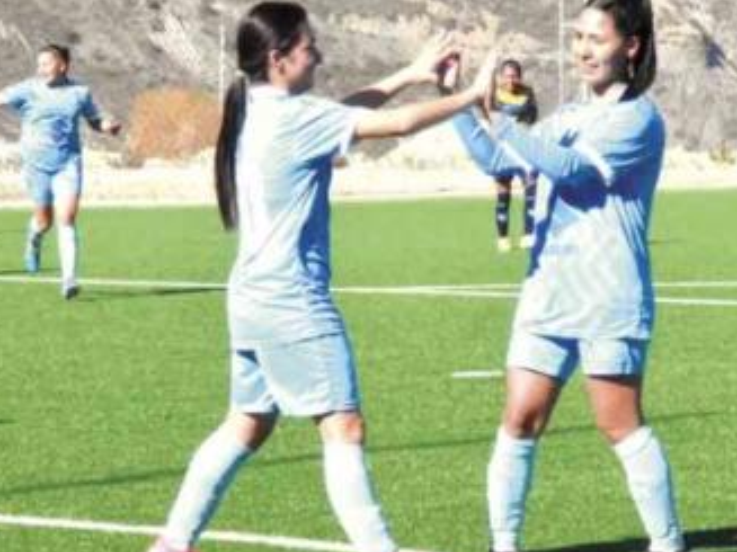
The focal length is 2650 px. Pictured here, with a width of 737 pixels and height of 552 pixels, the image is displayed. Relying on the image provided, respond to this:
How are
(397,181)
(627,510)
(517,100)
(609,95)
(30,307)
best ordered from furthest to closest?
(397,181)
(517,100)
(30,307)
(627,510)
(609,95)

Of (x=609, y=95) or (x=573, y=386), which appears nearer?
(x=609, y=95)

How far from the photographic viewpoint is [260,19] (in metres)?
8.58

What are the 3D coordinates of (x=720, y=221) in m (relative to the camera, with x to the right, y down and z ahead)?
(5.43, -0.84, 40.81)

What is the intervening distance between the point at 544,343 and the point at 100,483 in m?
3.60

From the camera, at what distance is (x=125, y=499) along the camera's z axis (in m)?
11.4

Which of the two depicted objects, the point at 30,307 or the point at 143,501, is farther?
the point at 30,307

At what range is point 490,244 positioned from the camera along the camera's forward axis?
3451cm

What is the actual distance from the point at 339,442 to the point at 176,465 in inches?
161

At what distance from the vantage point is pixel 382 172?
251 ft

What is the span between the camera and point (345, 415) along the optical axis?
8.59 metres

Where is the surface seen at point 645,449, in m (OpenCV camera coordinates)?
(0.93, 0.58, 8.89)

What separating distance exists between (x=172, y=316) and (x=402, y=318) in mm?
2113

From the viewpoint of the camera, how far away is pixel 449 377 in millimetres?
16690

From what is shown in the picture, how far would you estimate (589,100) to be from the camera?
29.5 feet

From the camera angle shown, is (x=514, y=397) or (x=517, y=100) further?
(x=517, y=100)

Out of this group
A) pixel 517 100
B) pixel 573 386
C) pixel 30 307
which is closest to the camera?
pixel 573 386

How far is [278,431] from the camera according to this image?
13816 millimetres

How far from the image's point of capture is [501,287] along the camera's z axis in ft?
84.0

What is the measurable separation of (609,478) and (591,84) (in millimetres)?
3506

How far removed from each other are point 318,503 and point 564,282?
2685 millimetres

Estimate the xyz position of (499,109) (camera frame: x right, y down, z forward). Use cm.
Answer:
(42, -54, 855)

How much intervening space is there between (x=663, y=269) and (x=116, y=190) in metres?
35.9
